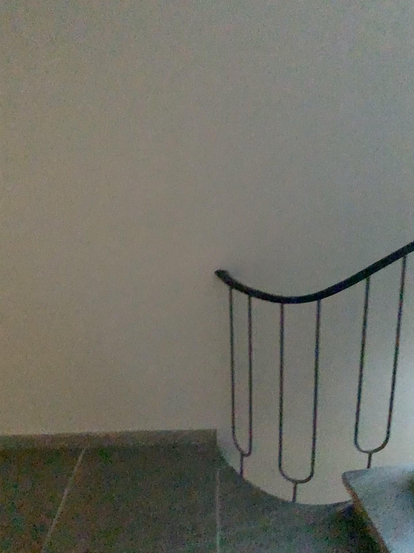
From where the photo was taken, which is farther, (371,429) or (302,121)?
(371,429)

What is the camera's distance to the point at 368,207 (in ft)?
6.59

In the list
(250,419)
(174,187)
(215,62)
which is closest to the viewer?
(215,62)

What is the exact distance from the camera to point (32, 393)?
90.0 inches

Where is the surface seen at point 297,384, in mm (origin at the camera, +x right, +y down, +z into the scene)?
(455, 567, 2283)

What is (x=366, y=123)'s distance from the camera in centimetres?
191

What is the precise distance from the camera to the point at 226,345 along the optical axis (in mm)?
2205

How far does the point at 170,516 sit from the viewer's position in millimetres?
1895

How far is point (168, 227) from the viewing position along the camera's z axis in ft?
6.70

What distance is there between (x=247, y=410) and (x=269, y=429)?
7.0 inches

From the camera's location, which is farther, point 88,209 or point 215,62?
point 88,209

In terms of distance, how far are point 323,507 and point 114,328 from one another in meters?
1.20

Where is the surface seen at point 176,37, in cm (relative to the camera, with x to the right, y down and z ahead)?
(-12, -92, 181)

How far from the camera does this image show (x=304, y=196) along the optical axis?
2.00 meters

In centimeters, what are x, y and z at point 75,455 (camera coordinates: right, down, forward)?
(-64, 91, 225)

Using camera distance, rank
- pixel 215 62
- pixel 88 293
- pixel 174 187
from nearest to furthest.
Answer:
pixel 215 62 < pixel 174 187 < pixel 88 293

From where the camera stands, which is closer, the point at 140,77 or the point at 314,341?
the point at 140,77

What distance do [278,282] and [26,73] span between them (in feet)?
4.55

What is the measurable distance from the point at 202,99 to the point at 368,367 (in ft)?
4.76

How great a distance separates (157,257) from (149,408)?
79 cm

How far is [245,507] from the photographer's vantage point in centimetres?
192

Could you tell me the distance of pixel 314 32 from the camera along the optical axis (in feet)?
5.94

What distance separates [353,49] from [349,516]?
74.1 inches
